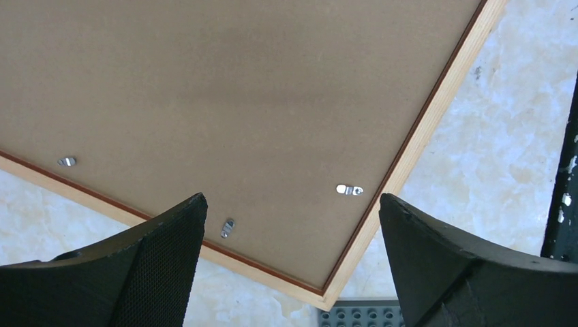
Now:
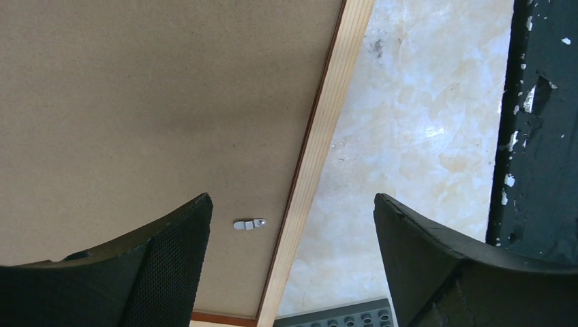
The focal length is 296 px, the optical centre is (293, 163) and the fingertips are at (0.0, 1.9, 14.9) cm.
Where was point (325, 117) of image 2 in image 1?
[435, 110]
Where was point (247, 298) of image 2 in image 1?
[322, 265]
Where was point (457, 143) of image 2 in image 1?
[526, 157]
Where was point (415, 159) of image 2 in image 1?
[490, 164]
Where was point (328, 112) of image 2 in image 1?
[438, 107]
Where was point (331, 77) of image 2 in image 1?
[447, 81]
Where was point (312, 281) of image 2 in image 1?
[379, 264]
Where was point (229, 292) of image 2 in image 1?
[308, 255]
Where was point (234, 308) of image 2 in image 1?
[307, 274]
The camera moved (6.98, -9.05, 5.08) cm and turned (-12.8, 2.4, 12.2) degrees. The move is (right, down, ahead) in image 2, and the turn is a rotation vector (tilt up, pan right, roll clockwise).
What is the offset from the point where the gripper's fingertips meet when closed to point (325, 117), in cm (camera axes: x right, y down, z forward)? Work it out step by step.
In image 1: (435, 110)
Lens distortion: small
Without the rotation = (435, 110) rotated by (12.8, -2.4, -12.2) degrees = (408, 10)
Shift in y = 10 - 117 = -107 px
Pixels from centre = 10 - 163 = -153 px
Depth = (focal length * move down - pixels from centre * move ahead) / shift = (296 * (-9.05) - (-153) * 5.08) / (-107) = (-2678.8 - (-777.24)) / (-107) = -1901.56 / (-107) = 17.8 cm
Right of the camera = (x - centre x) * depth / focal length = (325 - 293) * 17.8 / 296 = 1.9 cm
Down from the camera = (y - centre y) * depth / focal length = (117 - 163) * 17.8 / 296 = -2.8 cm
Offset = (right, down, depth) - fingertips = (1.9, -2.8, 17.8) - (0.0, 1.9, 14.9) = (1.9, -4.7, 2.9) cm
Between the fingers? no
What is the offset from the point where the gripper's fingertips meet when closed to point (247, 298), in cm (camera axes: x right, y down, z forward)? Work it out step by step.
In image 1: (322, 265)
Lens distortion: small
Without the rotation = (322, 265) rotated by (12.8, -2.4, -12.2) degrees = (322, 189)
Shift in y = 189 - 298 = -109 px
Pixels from centre = 189 - 163 = 26 px
Depth = (focal length * move down - pixels from centre * move ahead) / shift = (296 * (-9.05) - 26 * 5.08) / (-109) = (-2678.8 - 132.08) / (-109) = -2810.88 / (-109) = 25.8 cm
Right of the camera: about -4.1 cm
Down from the camera: about 11.9 cm
Offset = (right, down, depth) - fingertips = (-4.1, 11.9, 25.8) - (0.0, 1.9, 14.9) = (-4.1, 10.0, 10.9) cm
Between the fingers? no
